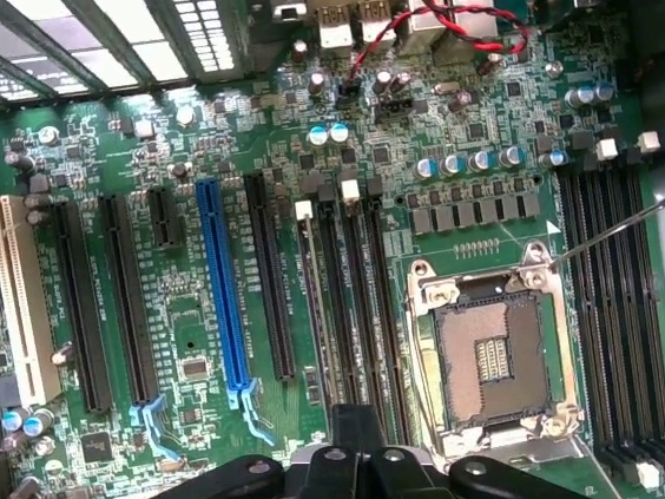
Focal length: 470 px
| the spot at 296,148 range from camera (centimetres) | 20.6 |
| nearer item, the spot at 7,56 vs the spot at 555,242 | spot at 7,56 |
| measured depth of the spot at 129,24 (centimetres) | 14.3 |
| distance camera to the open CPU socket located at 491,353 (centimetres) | 21.8 |
